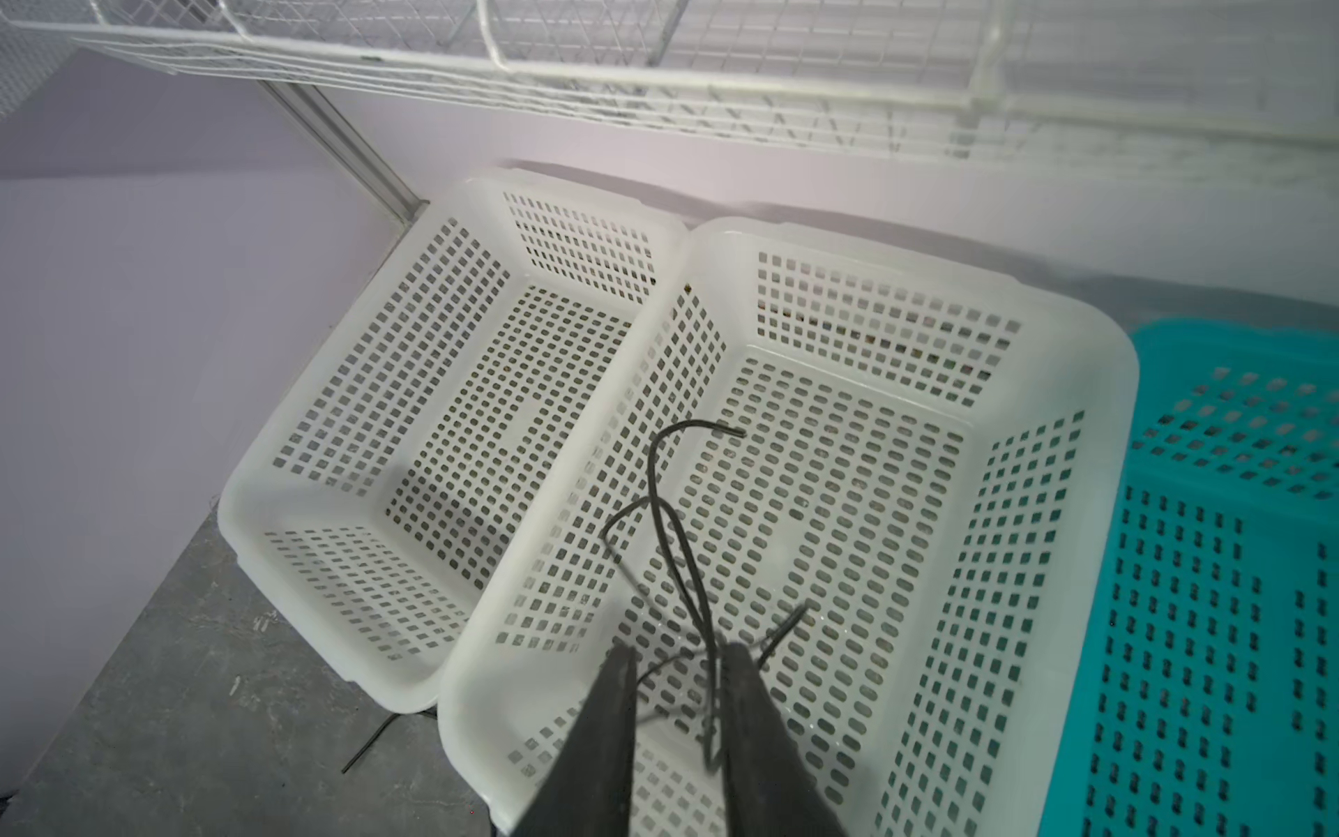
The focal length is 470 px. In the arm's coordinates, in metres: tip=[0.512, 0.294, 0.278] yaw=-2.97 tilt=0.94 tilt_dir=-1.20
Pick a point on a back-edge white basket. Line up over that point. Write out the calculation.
Back-edge white basket: pixel (388, 478)
Going straight down, the gripper lands at: (767, 649)
Gap right in the image: about -0.343 m
Gap up in the image: about 0.138 m
Image right, in the arm's axes = (cos(yaw), sin(yaw)) = (cos(-2.97), sin(-2.97)) = (-0.985, -0.171)
Image up, in the arm's axes = (-sin(yaw), cos(yaw)) = (0.171, -0.985)
Move = gap right * image right + gap up * image up = -0.343 * (-0.985, -0.171) + 0.138 * (0.171, -0.985) = (0.361, -0.077) m
Target = tip + move = (0.512, 0.294) + (0.361, -0.077) = (0.873, 0.217) m
Distance to move = sqrt(0.361^2 + (-0.077)^2) = 0.369 m
Lined up to begin with (within 0.02 m)? 0.369 >= 0.02, so no
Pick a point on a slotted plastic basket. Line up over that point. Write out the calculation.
Slotted plastic basket: pixel (1201, 745)
Going straight down, the gripper lands at: (767, 649)
Gap right in the image: about 0.228 m
Gap up in the image: about -0.045 m
Image right, in the arm's axes = (cos(yaw), sin(yaw)) = (cos(-2.97), sin(-2.97)) = (-0.985, -0.171)
Image up, in the arm's axes = (-sin(yaw), cos(yaw)) = (0.171, -0.985)
Move = gap right * image right + gap up * image up = 0.228 * (-0.985, -0.171) + (-0.045) * (0.171, -0.985) = (-0.232, 0.005) m
Target = tip + move = (0.512, 0.294) + (-0.232, 0.005) = (0.280, 0.299) m
Distance to move = sqrt((-0.232)^2 + 0.005^2) = 0.232 m
Lined up to begin with (within 0.02 m)? 0.232 >= 0.02, so no
